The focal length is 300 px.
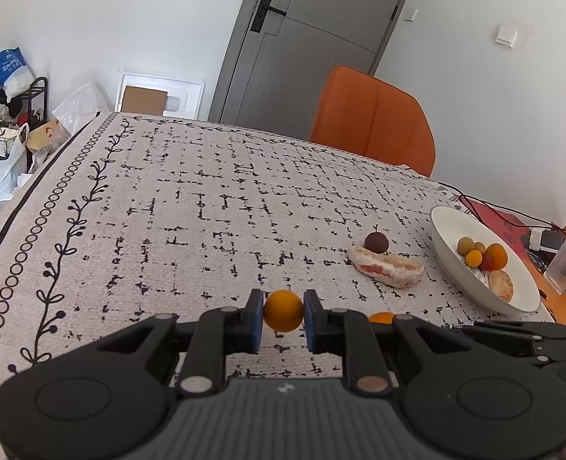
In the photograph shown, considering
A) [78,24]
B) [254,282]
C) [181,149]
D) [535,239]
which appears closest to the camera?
[254,282]

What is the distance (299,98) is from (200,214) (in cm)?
159.2

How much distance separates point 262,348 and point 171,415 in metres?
0.14

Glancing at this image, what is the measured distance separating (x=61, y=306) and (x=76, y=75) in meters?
1.70

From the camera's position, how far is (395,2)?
134.6 cm

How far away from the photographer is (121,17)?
1087mm

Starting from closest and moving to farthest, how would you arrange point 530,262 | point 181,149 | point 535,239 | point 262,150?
point 181,149
point 262,150
point 530,262
point 535,239

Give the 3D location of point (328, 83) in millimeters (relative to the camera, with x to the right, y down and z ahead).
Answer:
(119, -382, 710)

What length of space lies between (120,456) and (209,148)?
0.38m

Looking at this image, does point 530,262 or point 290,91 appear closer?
point 530,262

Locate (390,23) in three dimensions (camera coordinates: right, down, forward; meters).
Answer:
(0.654, -1.264, 1.431)

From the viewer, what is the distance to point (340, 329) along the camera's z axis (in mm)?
100

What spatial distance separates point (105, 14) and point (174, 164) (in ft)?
4.92

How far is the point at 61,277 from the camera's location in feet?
0.52

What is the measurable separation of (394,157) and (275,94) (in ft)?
3.22

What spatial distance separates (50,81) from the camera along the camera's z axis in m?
1.15

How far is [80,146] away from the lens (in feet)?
0.94

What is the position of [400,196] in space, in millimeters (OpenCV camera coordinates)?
(192, -54, 461)

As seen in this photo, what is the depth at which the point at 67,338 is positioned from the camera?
0.13 meters

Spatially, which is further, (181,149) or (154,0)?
(154,0)

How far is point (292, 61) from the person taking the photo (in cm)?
149.7

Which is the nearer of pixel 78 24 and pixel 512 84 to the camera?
pixel 512 84

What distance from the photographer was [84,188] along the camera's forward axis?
235 mm
